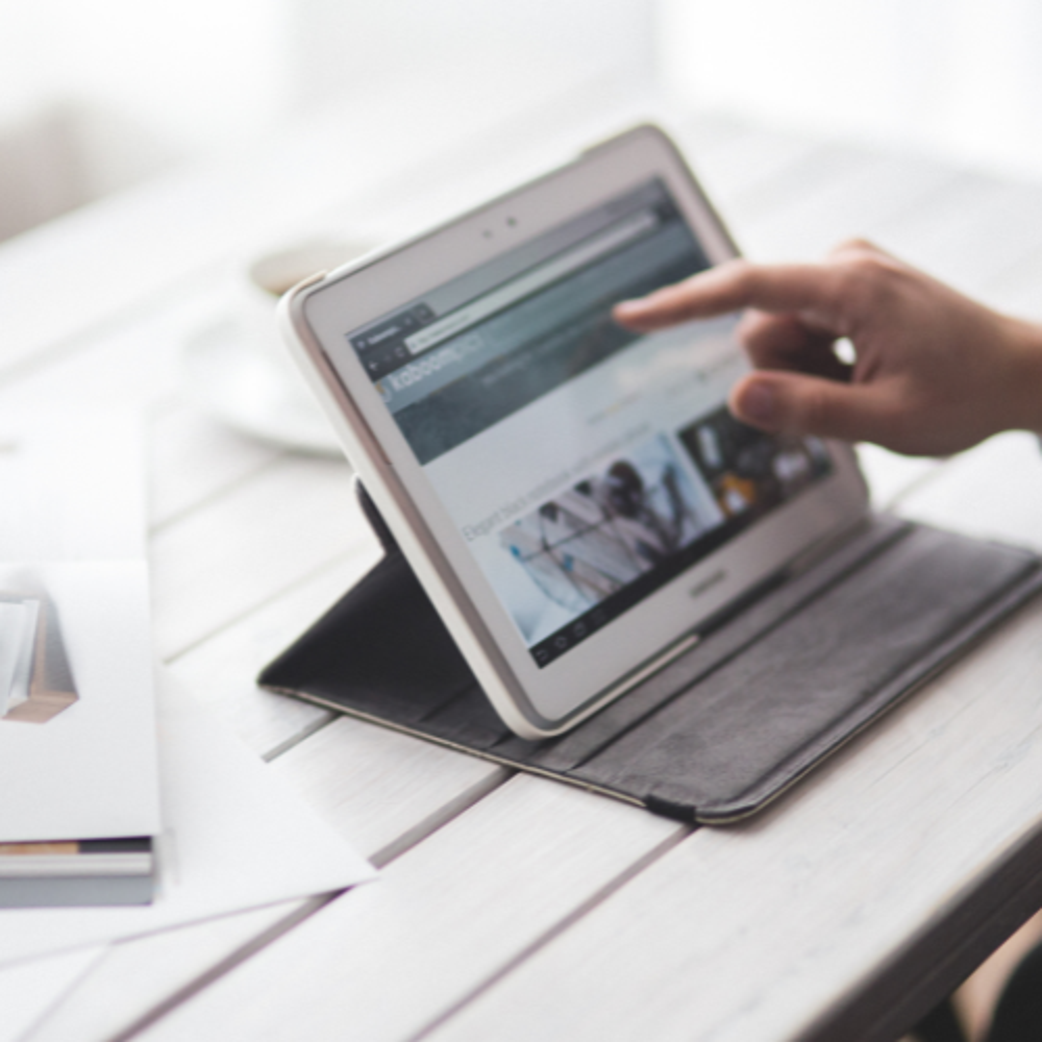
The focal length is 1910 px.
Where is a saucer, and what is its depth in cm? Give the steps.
Location: (255, 392)
Edges: (188, 340), (340, 457)
Size in pixels = sqrt((340 - 188)^2 + (457 - 340)^2) = 192 px
True size ≈ 8.7 cm
Depth = focal length * true size / size in pixels = 1910 * 8.7 / 192 = 86.5 cm
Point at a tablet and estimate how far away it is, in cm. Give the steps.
Location: (565, 432)
Edges: (465, 215), (665, 661)
Size in pixels = sqrt((665 - 465)^2 + (661 - 215)^2) = 489 px
True size ≈ 17.6 cm
Depth = focal length * true size / size in pixels = 1910 * 17.6 / 489 = 68.7 cm
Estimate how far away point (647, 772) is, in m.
0.628
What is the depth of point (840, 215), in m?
1.021
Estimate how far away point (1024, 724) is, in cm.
63.7
